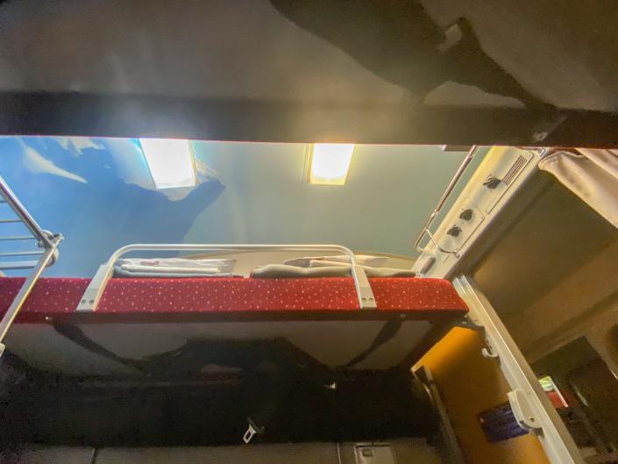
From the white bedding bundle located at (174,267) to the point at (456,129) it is 977 mm.
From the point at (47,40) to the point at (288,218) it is 1485 mm.
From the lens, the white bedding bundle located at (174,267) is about 1508 mm away.
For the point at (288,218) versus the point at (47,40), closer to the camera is the point at (47,40).
